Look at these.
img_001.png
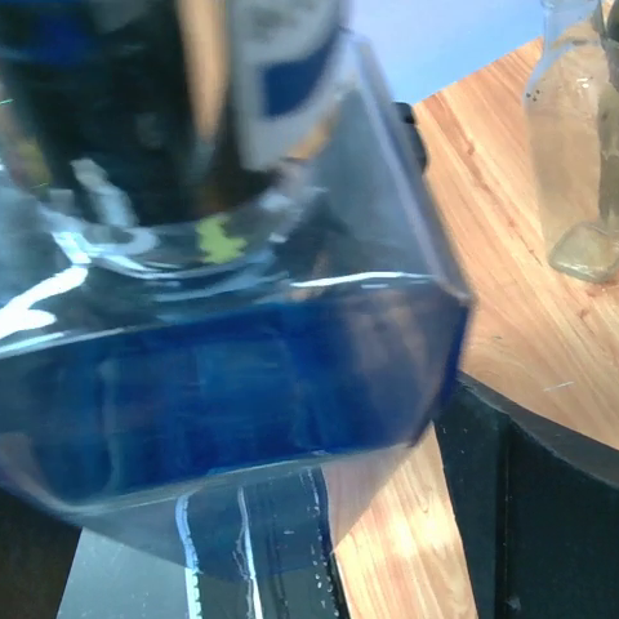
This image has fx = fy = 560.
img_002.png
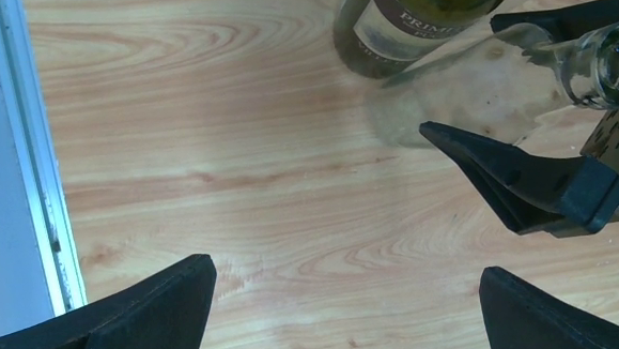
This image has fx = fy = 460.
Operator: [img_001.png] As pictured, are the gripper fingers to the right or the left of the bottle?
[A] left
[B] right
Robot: [A]
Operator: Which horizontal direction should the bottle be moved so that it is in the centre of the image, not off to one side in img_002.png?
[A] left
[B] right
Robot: [A]
